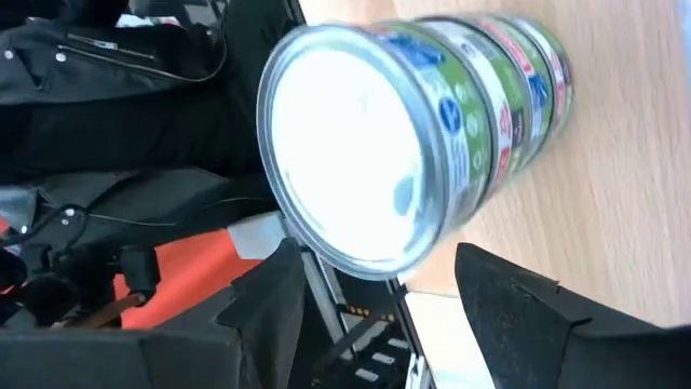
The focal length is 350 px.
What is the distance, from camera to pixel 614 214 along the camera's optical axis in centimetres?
18.0

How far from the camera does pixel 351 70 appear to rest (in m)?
0.101

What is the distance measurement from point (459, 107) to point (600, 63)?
0.374 feet

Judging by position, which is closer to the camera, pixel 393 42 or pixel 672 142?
pixel 393 42

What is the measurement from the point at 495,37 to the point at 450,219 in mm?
77

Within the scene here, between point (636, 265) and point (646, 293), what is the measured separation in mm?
16

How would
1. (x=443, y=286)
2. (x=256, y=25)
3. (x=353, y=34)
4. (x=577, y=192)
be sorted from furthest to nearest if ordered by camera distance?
1. (x=256, y=25)
2. (x=443, y=286)
3. (x=577, y=192)
4. (x=353, y=34)

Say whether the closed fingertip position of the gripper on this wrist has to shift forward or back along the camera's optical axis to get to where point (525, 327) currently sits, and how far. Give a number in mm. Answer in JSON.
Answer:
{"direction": "back", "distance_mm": 40}

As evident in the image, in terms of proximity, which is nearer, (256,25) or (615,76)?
(615,76)

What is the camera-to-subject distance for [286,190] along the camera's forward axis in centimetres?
14.0

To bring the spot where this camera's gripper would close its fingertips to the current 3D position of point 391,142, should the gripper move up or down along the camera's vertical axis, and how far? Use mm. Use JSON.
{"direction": "up", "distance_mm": 34}

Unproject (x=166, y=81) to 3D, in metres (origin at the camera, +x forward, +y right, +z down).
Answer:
(0.749, -0.391, -0.247)

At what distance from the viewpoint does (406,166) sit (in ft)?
0.325

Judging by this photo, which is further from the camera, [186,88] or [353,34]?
[186,88]

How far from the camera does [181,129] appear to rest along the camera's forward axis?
0.774m

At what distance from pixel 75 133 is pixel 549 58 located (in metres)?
0.871

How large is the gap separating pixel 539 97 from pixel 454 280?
184mm

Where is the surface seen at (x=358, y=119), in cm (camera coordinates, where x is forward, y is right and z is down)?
(10.5, 0.3, -2.3)

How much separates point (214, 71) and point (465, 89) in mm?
776

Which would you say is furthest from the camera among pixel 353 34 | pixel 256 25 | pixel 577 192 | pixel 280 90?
pixel 256 25

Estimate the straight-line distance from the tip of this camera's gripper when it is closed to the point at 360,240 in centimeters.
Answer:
1.4

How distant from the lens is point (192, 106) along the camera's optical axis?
784 mm

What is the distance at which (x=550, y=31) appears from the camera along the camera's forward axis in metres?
0.172

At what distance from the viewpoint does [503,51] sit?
0.129 metres

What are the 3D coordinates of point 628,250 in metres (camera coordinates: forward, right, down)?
(0.181, 0.145, 0.028)

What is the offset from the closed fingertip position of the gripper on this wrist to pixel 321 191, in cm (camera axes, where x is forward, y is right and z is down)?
(1.9, -2.1, -2.0)

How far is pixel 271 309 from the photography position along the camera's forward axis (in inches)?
2.96
